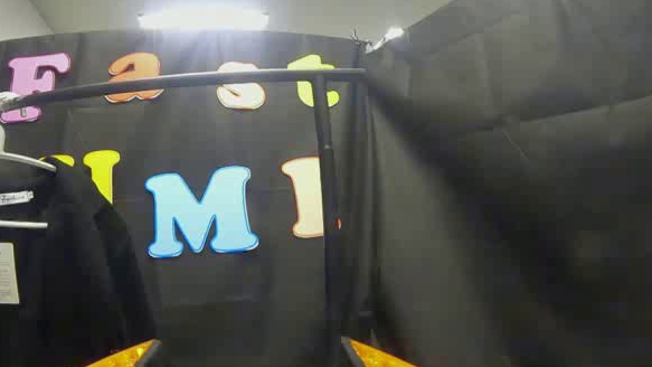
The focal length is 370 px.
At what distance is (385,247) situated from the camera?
108.5cm

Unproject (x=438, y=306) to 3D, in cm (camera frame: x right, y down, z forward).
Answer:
(31.8, 36.5, 88.5)

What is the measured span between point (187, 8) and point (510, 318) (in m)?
2.997

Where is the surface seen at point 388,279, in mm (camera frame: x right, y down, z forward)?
(198, 323, 1041)

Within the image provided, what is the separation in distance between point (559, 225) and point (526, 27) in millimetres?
521

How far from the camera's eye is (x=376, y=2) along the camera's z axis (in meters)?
2.623

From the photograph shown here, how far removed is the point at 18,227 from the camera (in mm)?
323

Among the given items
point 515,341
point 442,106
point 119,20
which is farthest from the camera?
point 119,20

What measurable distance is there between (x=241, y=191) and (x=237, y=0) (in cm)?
217.6

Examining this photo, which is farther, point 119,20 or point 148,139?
point 119,20

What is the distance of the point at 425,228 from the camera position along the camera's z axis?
99.4 centimetres

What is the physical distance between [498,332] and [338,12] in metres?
2.865

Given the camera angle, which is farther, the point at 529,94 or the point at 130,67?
the point at 130,67

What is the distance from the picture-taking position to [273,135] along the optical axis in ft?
4.013

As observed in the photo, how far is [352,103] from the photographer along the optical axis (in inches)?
52.49

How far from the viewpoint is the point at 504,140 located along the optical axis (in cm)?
77.6

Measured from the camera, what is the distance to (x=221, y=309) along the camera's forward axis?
995mm

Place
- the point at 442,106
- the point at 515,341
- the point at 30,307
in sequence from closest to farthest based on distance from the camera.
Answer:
the point at 30,307
the point at 515,341
the point at 442,106

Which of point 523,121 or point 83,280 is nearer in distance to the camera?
point 83,280

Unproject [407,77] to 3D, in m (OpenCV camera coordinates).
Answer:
(0.282, -0.392, 1.125)

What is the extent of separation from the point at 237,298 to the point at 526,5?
1243 millimetres

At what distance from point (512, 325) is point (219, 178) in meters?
0.983

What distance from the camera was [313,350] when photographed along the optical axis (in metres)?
1.040
